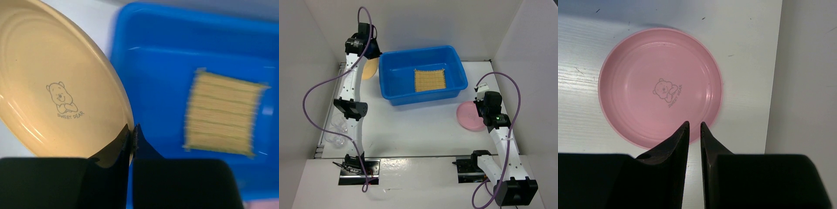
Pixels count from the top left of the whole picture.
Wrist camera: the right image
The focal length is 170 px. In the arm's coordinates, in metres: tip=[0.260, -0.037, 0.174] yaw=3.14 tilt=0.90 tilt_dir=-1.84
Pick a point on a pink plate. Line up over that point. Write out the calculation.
Pink plate: pixel (661, 87)
Where the gripper would land: (669, 112)
Offset right in the image ≈ -0.015 m
Offset up in the image ≈ 0.044 m
Image right, in the arm's axes = (cos(yaw), sin(yaw)) = (cos(3.14), sin(3.14)) = (-1.000, 0.002)
Image up, in the arm's axes = (-sin(yaw), cos(yaw)) = (-0.002, -1.000)
Move = offset right * image right + offset up * image up = -0.015 * (-1.000, 0.002) + 0.044 * (-0.002, -1.000) = (0.015, -0.044) m
Goal = tip + move = (0.260, -0.037) + (0.015, -0.044) = (0.275, -0.081) m
Distance to move = sqrt(0.015^2 + (-0.044)^2) = 0.046 m
Lined up before the move (within 0.02 m)? 0.046 >= 0.02, so no
